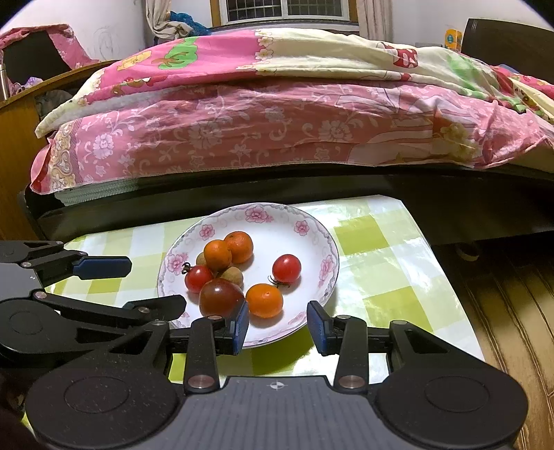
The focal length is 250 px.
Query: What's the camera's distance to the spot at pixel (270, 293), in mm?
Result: 218 millimeters
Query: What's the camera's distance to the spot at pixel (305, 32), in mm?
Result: 315 millimeters
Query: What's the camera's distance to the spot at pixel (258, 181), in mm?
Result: 323 millimeters
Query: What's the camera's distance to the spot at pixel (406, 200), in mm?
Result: 349 millimeters
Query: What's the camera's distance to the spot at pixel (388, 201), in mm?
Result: 326 millimeters
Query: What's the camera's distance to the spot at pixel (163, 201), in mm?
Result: 334 millimeters
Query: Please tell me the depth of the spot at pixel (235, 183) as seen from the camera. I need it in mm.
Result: 324 millimeters
